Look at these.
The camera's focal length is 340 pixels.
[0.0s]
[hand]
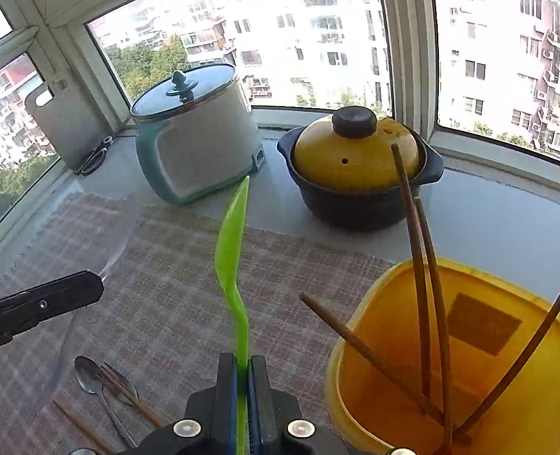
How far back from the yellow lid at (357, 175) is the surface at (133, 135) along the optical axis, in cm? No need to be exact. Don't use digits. Forty-one centimetres.
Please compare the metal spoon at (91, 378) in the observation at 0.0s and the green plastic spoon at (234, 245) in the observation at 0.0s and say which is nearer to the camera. The green plastic spoon.
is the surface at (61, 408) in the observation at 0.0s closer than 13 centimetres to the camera No.
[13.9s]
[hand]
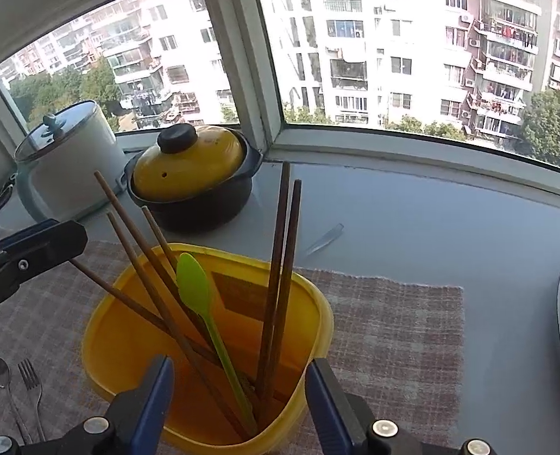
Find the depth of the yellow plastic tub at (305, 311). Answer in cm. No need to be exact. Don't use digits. Twenty centimetres.
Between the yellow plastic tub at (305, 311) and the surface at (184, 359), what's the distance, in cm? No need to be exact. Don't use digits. Fifteen centimetres.
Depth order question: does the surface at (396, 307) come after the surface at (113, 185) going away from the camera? No.
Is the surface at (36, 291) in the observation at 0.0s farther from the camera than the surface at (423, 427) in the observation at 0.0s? No.
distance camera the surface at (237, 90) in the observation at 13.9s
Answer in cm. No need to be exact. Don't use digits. Forty-six centimetres.
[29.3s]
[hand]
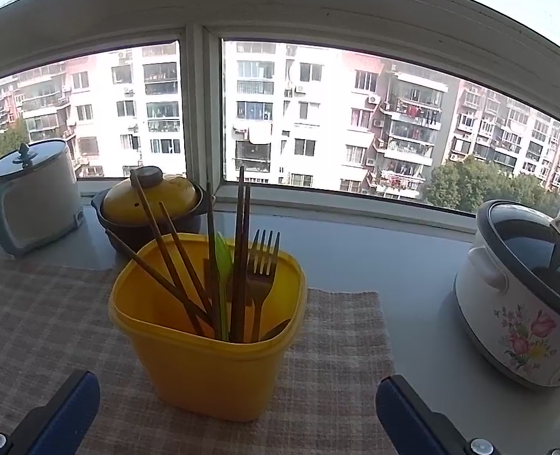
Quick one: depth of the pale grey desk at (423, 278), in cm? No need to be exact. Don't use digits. Fifty centimetres.
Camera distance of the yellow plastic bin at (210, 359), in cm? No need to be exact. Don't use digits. Twenty-one centimetres.
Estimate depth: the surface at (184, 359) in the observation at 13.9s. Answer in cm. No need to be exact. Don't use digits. Twenty-seven centimetres.
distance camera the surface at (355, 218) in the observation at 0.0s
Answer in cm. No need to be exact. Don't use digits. Thirty-six centimetres.
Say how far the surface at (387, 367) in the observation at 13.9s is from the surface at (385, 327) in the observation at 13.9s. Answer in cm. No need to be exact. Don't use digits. Four centimetres.
